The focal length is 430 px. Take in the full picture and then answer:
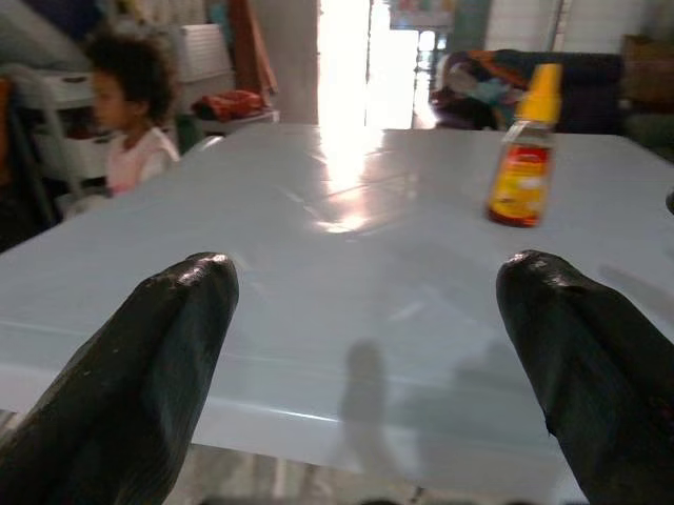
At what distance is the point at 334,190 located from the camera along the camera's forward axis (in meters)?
0.537

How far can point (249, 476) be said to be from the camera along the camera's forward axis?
91.9cm

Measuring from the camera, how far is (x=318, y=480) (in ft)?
2.969

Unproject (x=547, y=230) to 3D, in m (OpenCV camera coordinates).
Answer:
(0.204, -0.020, 0.428)

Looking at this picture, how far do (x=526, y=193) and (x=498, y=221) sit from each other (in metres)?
0.042

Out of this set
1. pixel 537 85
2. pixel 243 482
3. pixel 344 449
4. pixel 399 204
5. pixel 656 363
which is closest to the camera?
pixel 656 363

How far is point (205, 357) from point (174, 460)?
2.0cm

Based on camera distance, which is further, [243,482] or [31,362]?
[243,482]

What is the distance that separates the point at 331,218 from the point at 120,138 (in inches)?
33.93

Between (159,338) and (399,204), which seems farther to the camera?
(399,204)

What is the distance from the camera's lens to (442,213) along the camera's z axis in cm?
47.1

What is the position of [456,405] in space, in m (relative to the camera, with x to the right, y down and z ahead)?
(0.061, 0.083, 0.231)

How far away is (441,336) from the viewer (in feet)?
0.922

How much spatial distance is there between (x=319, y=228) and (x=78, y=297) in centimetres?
21.6

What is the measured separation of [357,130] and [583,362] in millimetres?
849

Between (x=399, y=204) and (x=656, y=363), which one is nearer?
(x=656, y=363)

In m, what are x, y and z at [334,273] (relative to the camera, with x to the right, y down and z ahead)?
(-0.007, 0.018, 0.354)

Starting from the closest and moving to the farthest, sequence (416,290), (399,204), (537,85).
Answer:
(416,290)
(537,85)
(399,204)

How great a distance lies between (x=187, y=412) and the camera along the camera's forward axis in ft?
0.242

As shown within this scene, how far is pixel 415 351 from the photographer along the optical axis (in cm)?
26.8

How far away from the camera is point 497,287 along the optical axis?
10.4 centimetres

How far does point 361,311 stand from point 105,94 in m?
0.940

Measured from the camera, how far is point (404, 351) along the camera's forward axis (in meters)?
0.267
